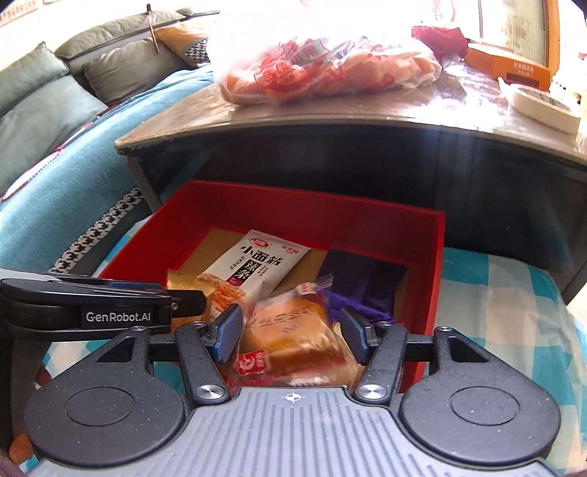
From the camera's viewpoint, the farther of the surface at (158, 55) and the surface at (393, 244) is the surface at (158, 55).
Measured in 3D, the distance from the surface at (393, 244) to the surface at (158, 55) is 127.3 centimeters.
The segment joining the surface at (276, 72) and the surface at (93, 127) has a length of 66.8 centimeters.
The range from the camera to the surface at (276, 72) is 20.0 centimeters.
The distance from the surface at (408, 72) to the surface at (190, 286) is 28.6 centimeters.
